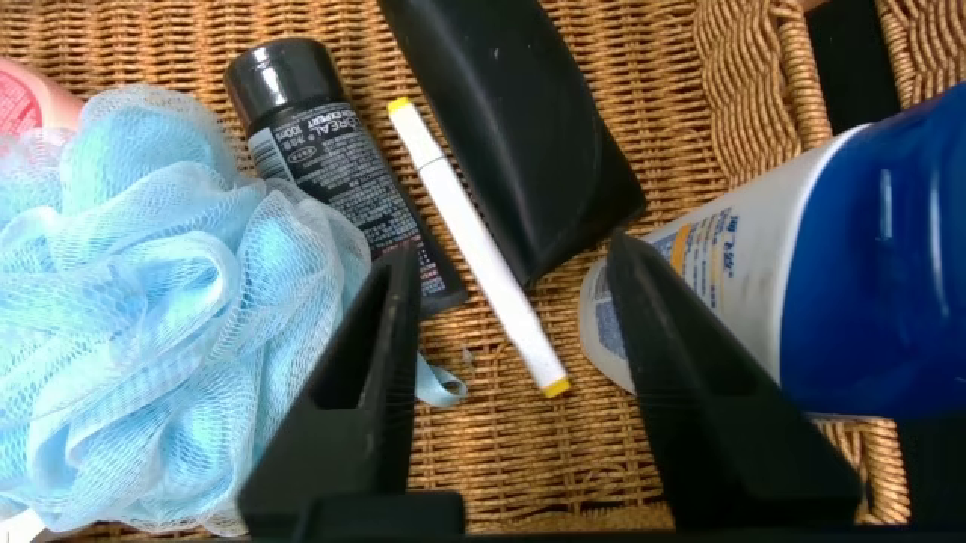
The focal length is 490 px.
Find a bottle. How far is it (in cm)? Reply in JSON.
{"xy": [817, 258], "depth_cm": 8.2}
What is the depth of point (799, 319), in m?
0.09
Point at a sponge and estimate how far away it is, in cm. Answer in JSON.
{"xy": [136, 332], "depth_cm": 11.9}
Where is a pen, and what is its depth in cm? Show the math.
Pixel: (476, 248)
Edges: (396, 100), (559, 393)
Apparent size = sqrt((559 - 396)^2 + (393 - 100)^2) = 335 px
Actual size: about 15.7 cm
Distance from the camera = focal length * actual size / apparent size = 490 * 15.7 / 335 = 23.0 cm
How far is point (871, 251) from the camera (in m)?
0.07
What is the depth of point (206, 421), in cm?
13.2
